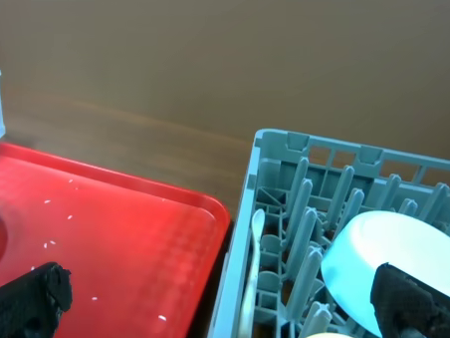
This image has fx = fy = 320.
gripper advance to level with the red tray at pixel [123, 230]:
0.227 meters
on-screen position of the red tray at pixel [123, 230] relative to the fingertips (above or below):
above
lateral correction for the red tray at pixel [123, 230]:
left
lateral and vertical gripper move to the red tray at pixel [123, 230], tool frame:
0.109 meters to the left / 0.153 meters down
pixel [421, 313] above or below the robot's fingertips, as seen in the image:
below
